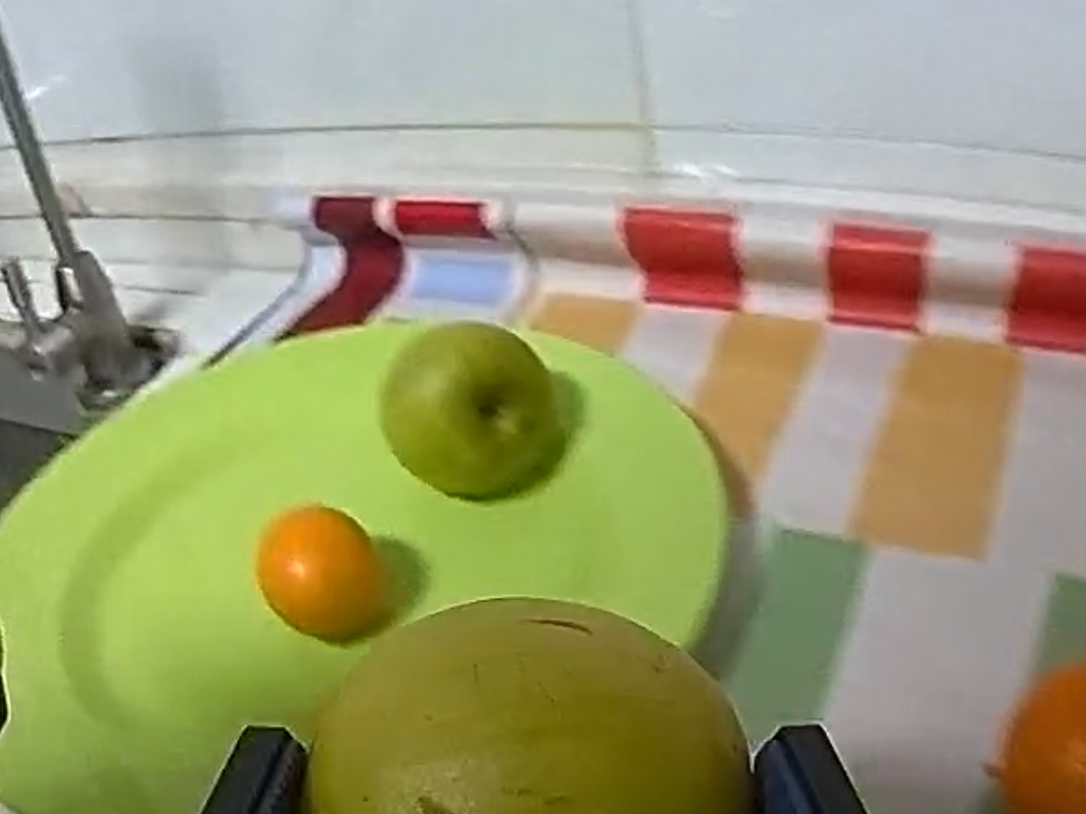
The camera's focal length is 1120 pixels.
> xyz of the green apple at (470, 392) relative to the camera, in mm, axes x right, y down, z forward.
(-17, -16, 306)
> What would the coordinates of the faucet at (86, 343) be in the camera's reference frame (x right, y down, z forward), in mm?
(-186, -44, 439)
